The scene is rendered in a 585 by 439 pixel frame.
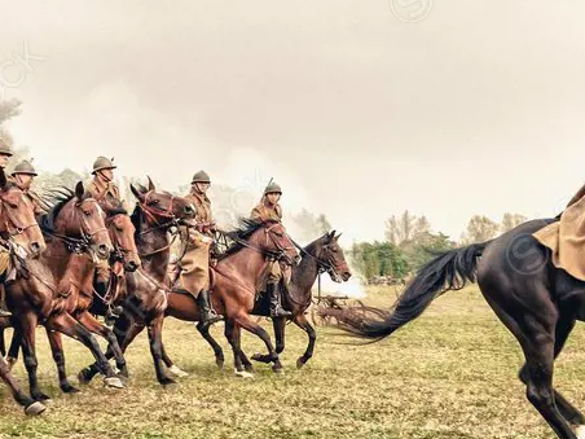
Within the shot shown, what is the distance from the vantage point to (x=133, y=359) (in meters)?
17.3

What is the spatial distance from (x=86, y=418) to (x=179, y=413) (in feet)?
3.95

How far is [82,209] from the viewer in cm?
1153

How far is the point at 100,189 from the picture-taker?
1367 cm

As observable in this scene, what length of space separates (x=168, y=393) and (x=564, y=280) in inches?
264

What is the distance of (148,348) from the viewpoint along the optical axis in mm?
19754

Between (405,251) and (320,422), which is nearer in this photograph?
(320,422)

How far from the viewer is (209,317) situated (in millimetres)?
14979

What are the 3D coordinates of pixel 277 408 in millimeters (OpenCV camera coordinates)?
(-206, 2585, 10515)

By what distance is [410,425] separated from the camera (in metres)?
9.39

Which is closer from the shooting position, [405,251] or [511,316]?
[511,316]

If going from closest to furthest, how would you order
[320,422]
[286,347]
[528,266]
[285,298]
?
[528,266]
[320,422]
[285,298]
[286,347]

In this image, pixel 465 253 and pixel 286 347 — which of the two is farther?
pixel 286 347

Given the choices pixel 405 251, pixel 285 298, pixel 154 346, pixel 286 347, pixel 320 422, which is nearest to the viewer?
pixel 320 422

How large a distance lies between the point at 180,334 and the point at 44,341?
4520 millimetres

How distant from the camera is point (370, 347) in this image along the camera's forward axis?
20.0 meters

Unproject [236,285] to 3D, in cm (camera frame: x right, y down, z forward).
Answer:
(-110, 130, 1514)

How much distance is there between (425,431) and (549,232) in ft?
9.23

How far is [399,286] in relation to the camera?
57339 millimetres

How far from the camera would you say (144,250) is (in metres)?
13.9

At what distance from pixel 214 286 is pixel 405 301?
269 inches

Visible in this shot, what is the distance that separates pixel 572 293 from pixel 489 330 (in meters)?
18.6

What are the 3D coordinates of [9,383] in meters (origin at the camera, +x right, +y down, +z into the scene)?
(-3.60, 2.09, 9.73)
